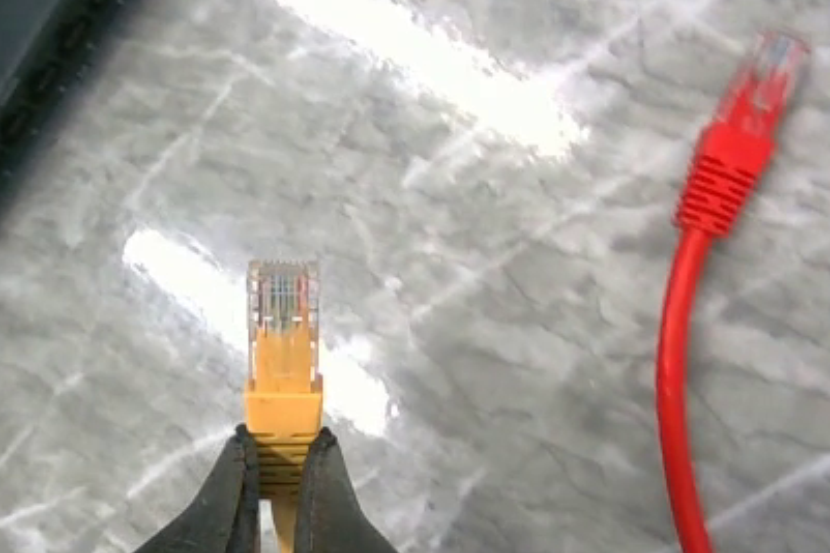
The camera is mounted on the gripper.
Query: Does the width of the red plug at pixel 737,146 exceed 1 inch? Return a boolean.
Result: False
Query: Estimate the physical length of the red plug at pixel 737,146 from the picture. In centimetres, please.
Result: 4.6 centimetres.
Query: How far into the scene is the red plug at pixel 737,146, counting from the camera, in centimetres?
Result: 16.6 centimetres.
